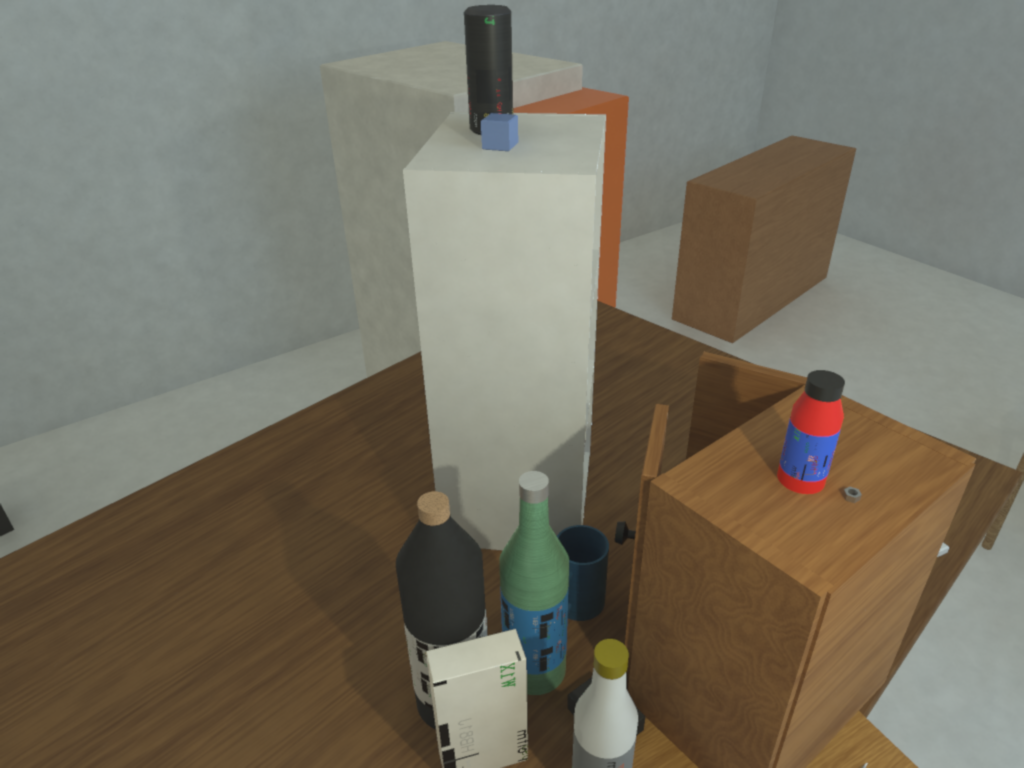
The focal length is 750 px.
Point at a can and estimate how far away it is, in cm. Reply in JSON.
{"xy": [488, 62], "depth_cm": 84.1}
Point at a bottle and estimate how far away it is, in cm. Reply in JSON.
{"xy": [438, 591], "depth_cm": 72.5}
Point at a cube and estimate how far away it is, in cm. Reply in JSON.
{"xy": [499, 132], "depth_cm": 82.8}
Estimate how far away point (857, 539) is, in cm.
63.2
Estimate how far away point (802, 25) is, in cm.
402.7
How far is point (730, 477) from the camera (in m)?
0.70
